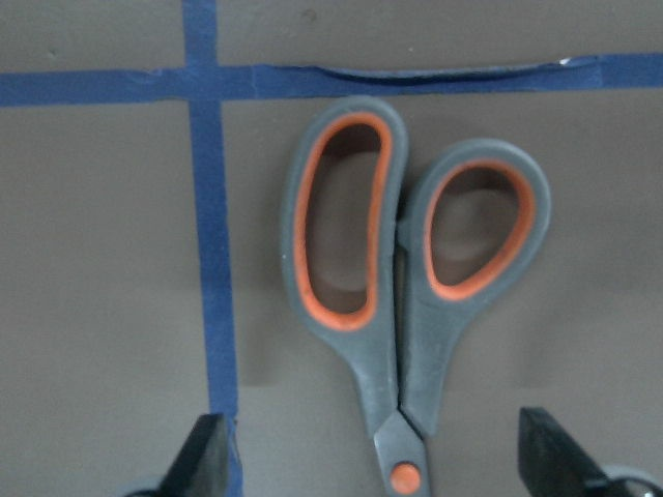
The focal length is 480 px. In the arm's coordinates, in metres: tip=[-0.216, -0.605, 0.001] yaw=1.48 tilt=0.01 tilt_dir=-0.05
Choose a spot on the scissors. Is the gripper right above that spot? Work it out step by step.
Scissors: at (399, 346)
Where the gripper would land: (369, 423)
Error right in the image ≈ 0.010 m
Error up in the image ≈ 0.027 m
Image right, in the arm's axes = (cos(yaw), sin(yaw)) = (cos(1.48), sin(1.48)) = (0.091, 0.996)
Image up, in the arm's axes = (-sin(yaw), cos(yaw)) = (-0.996, 0.091)
Move = error right × image right + error up × image up = 0.010 × (0.091, 0.996) + 0.027 × (-0.996, 0.091) = (-0.026, 0.012) m
New position = tip + move = (-0.216, -0.605) + (-0.026, 0.012) = (-0.242, -0.593) m
Length of the move = √((-0.026)² + 0.012²) = 0.029 m
Lined up (within 0.02 m)? 0.029 ≥ 0.02, so no
